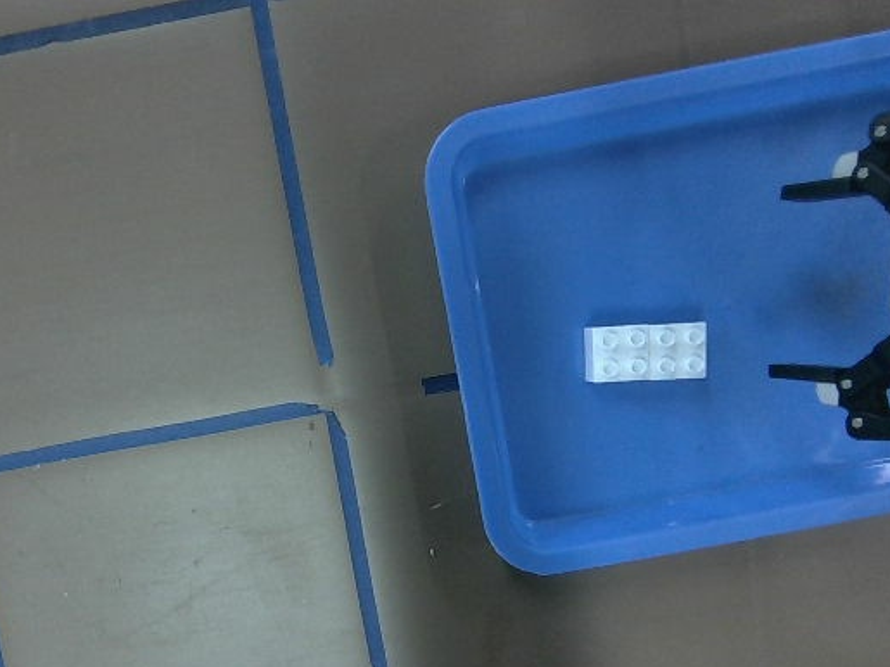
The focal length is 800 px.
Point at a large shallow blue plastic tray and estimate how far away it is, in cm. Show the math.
Position in the image: (614, 204)
Endpoints: (654, 77), (736, 540)
Apparent span = sqrt((736 - 654)**2 + (540 - 77)**2) = 470 px
Real span ~ 26.2 cm
Distance from the camera = focal length * real span / apparent span = 800 * 26.2 / 470 = 44.6 cm
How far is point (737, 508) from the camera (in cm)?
46.9
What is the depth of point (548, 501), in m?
0.491
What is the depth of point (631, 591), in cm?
49.8
